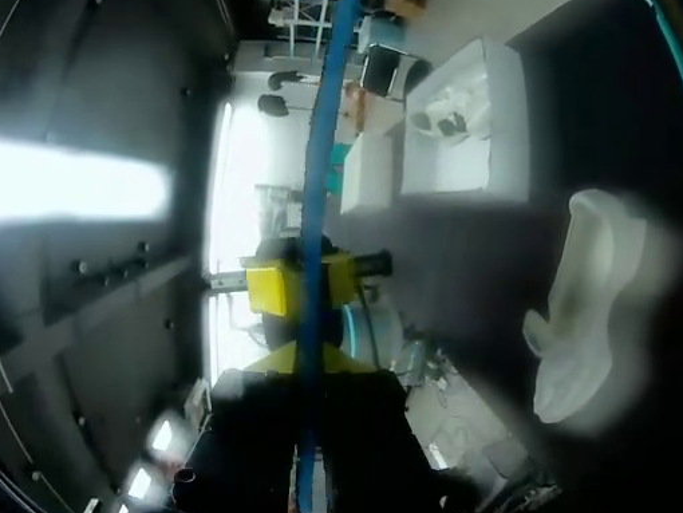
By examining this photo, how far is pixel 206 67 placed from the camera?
12.696ft

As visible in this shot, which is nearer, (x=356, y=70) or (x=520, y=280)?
(x=520, y=280)

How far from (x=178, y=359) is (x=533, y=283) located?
18.816 feet

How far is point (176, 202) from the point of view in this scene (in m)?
4.177

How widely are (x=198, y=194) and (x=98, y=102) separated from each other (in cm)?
265.5

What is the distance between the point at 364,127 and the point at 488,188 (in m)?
4.619

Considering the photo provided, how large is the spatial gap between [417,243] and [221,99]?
4.794 m

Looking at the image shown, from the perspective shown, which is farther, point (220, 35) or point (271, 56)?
point (271, 56)

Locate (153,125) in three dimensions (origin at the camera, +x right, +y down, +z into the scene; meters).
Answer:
(-2.564, -1.794, 2.951)

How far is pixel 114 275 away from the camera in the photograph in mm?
2630

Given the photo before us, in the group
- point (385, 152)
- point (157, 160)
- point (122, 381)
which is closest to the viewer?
point (385, 152)

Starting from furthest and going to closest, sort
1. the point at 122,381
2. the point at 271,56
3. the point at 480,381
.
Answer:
the point at 271,56 → the point at 122,381 → the point at 480,381

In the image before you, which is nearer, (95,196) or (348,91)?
(95,196)

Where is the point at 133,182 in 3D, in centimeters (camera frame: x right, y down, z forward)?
(-201.5, -69.7, 213.8)

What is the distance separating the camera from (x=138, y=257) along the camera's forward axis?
3.268 metres

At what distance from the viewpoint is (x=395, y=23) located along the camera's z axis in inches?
107.14

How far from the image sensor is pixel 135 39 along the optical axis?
1851 mm

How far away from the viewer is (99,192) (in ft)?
5.364

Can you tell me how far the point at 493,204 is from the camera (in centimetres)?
49.5

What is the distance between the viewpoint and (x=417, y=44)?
240.2cm

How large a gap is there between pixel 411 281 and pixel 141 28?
3829mm

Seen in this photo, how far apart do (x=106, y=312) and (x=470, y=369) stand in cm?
338.0

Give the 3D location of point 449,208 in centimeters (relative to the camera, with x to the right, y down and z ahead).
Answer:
(27.3, -11.7, 66.8)
